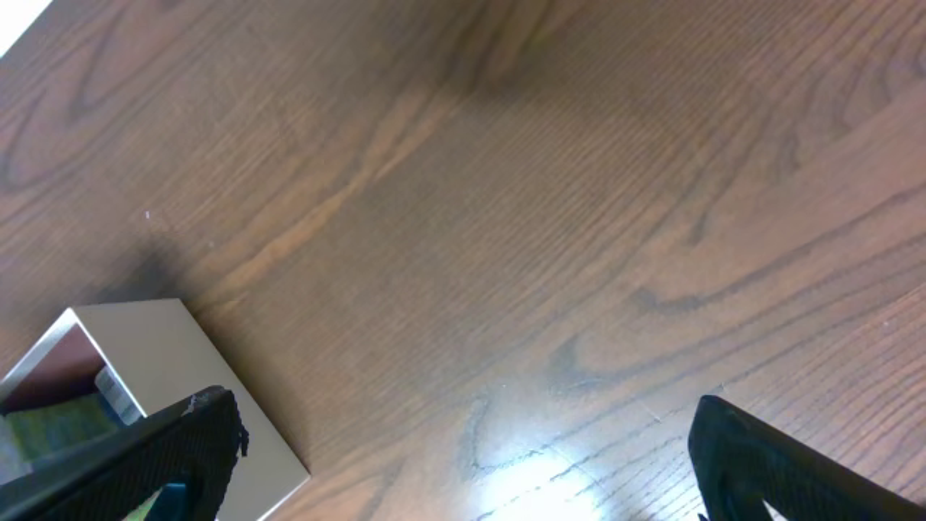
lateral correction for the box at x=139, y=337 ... Left
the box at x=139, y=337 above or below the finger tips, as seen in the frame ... Above
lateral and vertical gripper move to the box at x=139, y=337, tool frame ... Left by 0.231 metres, down by 0.120 metres
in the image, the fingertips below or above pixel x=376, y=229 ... Below
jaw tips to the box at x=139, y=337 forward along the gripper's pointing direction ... 0.208 metres
